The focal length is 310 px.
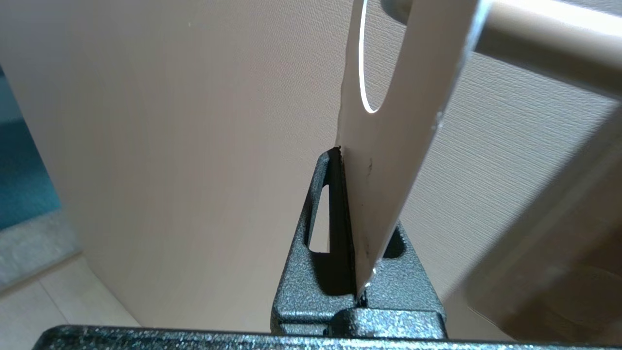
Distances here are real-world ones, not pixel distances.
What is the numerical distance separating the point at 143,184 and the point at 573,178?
46.4 centimetres

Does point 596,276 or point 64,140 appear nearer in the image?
point 596,276

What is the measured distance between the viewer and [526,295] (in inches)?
6.30

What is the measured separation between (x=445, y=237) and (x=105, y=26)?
375 millimetres

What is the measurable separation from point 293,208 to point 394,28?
0.520 ft

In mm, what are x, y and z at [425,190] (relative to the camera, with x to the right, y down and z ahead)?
(67, 8, 185)

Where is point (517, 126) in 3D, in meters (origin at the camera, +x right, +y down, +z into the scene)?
(0.095, -0.024, 0.143)

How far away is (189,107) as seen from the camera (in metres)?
0.29

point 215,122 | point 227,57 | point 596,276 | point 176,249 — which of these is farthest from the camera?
point 176,249

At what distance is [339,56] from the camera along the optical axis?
181mm

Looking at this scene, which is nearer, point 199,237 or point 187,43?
point 187,43

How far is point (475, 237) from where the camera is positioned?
7.04 inches

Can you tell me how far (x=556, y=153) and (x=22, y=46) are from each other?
708 millimetres

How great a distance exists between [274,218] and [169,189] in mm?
181

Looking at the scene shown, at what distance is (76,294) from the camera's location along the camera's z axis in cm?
95.7

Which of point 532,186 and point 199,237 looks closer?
point 532,186

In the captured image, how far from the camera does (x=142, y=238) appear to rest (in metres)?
0.55

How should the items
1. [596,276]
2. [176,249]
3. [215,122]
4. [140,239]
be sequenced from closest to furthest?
1. [596,276]
2. [215,122]
3. [176,249]
4. [140,239]

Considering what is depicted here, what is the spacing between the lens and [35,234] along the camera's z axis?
1.08 meters

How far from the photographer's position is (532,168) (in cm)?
14.7

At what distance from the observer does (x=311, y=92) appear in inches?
8.02

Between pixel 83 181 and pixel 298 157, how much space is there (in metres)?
0.58

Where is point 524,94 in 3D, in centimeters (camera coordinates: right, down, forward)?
(9.3, -3.7, 13.6)
